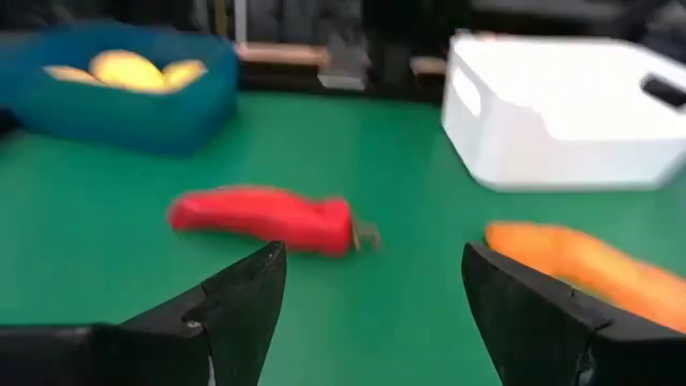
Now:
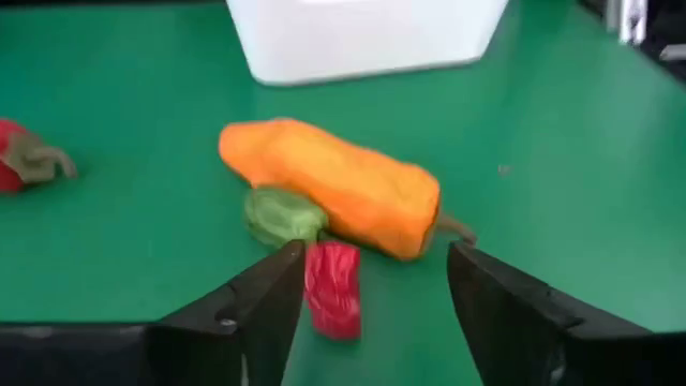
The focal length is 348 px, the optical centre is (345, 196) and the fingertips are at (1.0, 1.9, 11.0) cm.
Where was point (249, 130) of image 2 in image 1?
[527, 230]
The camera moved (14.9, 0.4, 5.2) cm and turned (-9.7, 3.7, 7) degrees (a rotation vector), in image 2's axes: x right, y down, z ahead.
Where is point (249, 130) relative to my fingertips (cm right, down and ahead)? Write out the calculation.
In image 1: (527, 230)
Lens distortion: small
With the camera's turn undone = (527, 230) rotated by (9.7, -3.7, -7) degrees = (499, 150)
Parallax in x = 499 - 249 = 250 px
Pixels from centre = 499 - 345 = 154 px
Depth = (focal length × move right - pixels from centre × move ahead) / parallax = (348 × 14.9 - 154 × 5.2) / 250 = (5185.2 - 800.8) / 250 = 4384.4 / 250 = 17.5 cm
Right of the camera = (x - centre x) × depth / focal length = (249 - 345) × 17.5 / 348 = -4.8 cm
Down from the camera = (y - centre y) × depth / focal length = (130 - 196) × 17.5 / 348 = -3.3 cm
Offset = (right, down, depth) - fingertips = (-4.8, -3.3, 17.5) - (1.0, 1.9, 11.0) = (-5.8, -5.2, 6.5) cm
Between the fingers? no
